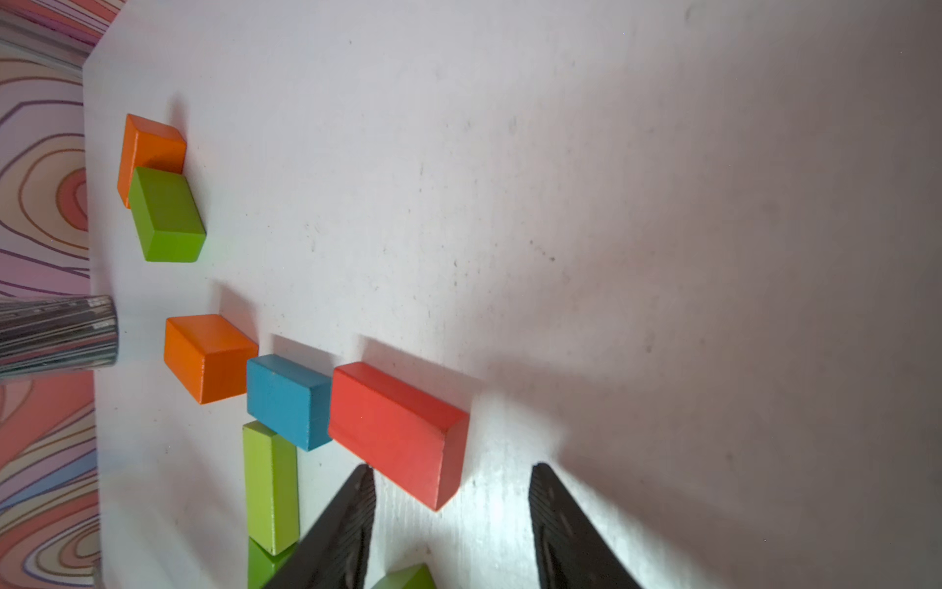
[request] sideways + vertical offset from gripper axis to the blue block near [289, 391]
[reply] 0.081 metres left, then 0.023 metres down.
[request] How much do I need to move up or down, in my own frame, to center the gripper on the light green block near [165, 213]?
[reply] 0.032 metres up.
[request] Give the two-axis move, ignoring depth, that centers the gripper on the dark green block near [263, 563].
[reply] 0.107 metres left, then 0.119 metres down.
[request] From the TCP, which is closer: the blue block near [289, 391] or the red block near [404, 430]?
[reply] The red block.
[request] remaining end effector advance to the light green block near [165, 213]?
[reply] 0.165 metres.
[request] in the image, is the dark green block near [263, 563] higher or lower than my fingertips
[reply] Lower.
